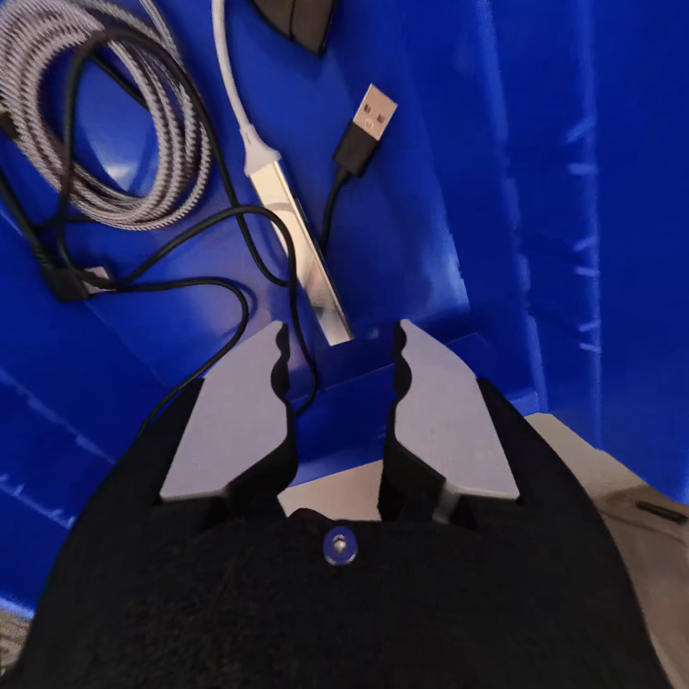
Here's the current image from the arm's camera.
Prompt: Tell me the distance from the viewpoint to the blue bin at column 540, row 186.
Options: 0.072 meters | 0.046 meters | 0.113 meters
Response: 0.072 meters

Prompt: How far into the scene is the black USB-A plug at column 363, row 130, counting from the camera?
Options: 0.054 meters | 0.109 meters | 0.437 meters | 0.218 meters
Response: 0.109 meters

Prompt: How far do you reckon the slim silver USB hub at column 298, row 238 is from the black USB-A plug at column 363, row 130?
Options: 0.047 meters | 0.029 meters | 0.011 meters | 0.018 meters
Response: 0.047 meters

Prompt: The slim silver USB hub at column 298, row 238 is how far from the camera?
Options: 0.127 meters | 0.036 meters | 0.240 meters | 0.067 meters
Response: 0.127 meters

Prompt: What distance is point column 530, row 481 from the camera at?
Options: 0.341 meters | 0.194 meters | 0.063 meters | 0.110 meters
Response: 0.063 meters

